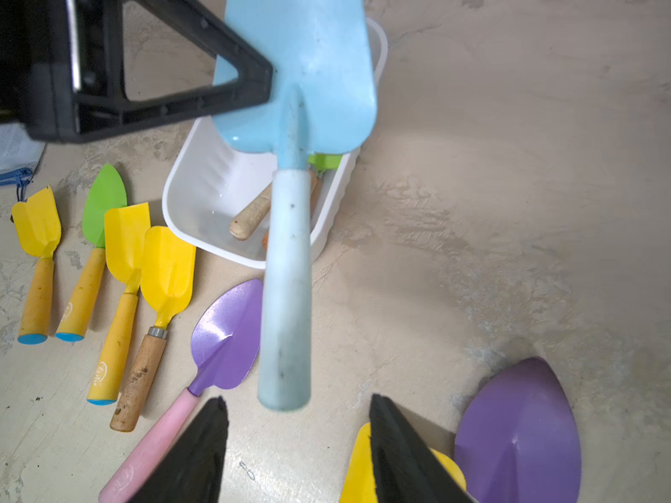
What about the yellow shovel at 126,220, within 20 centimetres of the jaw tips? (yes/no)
no

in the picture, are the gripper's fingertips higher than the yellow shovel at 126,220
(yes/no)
no

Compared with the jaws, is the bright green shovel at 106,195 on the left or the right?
left

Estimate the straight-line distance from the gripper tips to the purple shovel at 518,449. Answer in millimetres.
204 millimetres

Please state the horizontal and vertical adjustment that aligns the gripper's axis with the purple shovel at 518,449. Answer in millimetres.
155 millimetres to the right and 118 millimetres down

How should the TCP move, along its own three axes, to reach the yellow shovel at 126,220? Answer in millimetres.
205 millimetres to the left, 33 millimetres down and 259 millimetres forward

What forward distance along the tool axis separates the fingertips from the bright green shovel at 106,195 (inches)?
11.9 inches

